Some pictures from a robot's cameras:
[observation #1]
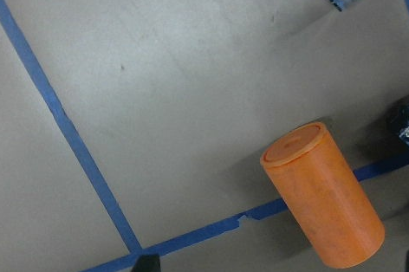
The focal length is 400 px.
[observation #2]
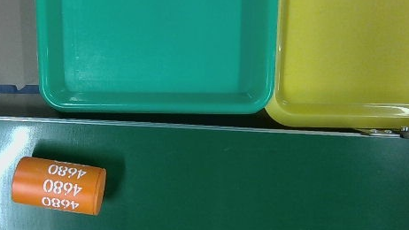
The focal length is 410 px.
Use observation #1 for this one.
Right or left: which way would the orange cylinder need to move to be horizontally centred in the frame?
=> left
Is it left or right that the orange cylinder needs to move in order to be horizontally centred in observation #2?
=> right
